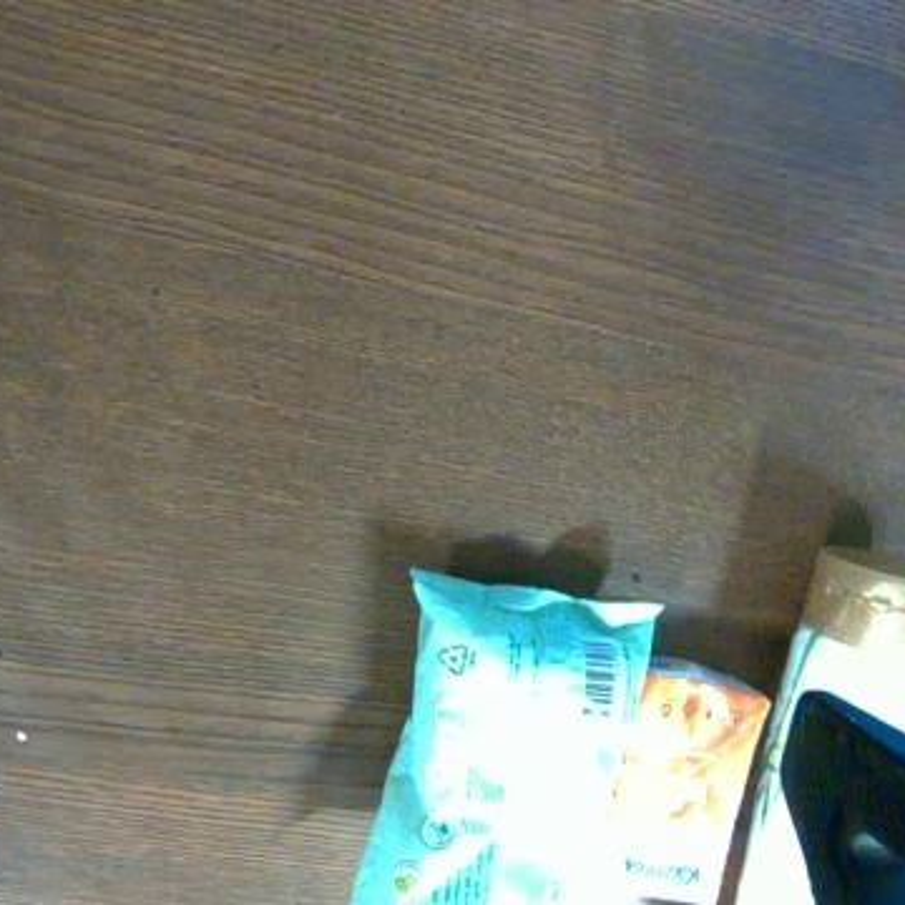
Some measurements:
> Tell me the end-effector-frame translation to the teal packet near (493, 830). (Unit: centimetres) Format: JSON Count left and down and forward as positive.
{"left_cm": -3.3, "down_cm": 14.1, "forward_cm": 10.2}
